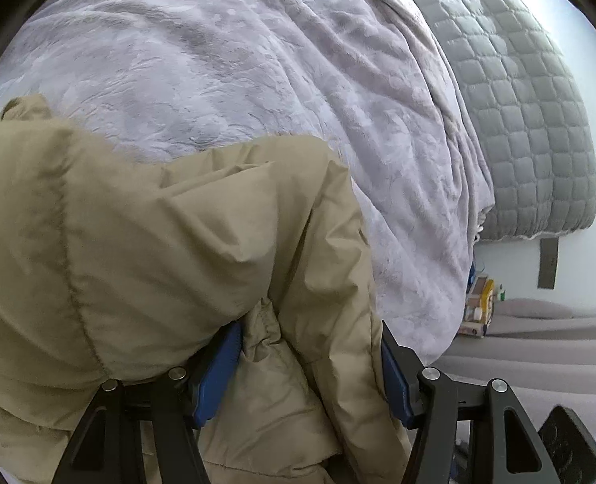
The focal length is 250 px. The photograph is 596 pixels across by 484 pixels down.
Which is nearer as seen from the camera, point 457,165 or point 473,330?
point 457,165

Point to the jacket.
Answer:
[163, 248]

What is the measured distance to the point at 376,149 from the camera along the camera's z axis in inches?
8.99

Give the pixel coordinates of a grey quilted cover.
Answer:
(535, 127)

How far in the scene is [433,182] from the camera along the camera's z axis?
0.290 metres

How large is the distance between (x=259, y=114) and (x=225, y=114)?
26mm

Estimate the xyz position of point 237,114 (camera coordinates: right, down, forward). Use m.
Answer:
(-0.042, -0.089, 0.152)

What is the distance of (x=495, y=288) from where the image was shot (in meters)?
0.807

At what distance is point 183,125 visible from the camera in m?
0.130

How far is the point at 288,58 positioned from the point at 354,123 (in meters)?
0.090

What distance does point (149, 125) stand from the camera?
0.114 metres

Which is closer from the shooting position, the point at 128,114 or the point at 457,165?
the point at 128,114

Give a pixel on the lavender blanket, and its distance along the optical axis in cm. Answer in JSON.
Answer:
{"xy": [263, 88], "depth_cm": 16.5}

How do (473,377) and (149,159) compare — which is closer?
(149,159)

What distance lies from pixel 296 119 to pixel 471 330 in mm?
965

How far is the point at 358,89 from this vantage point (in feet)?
0.768

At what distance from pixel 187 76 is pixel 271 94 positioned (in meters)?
0.066

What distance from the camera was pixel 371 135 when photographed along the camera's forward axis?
0.739 feet

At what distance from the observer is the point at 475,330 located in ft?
2.368

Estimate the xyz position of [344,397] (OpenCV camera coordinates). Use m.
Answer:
(0.017, 0.058, 0.078)
